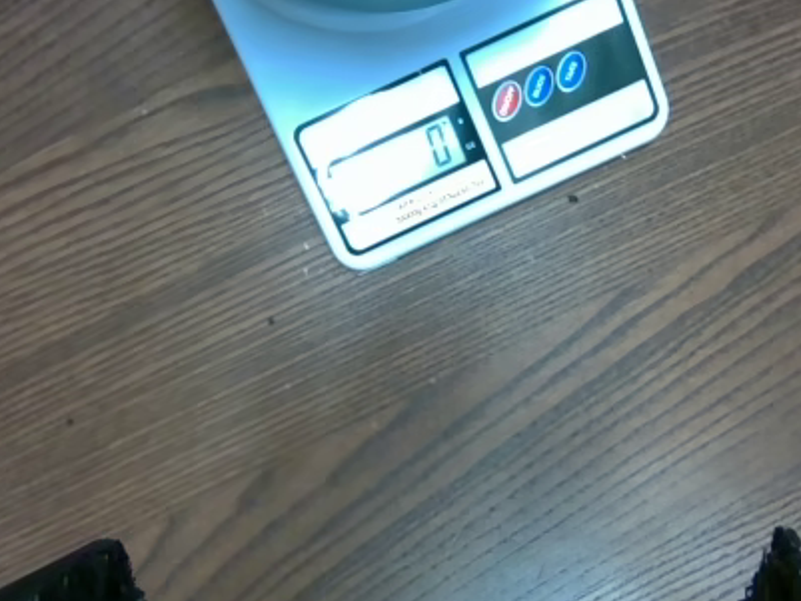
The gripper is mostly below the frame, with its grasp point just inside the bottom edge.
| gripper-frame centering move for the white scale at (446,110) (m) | 0.003 to the left / 0.044 up |
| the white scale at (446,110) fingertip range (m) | 0.209 |
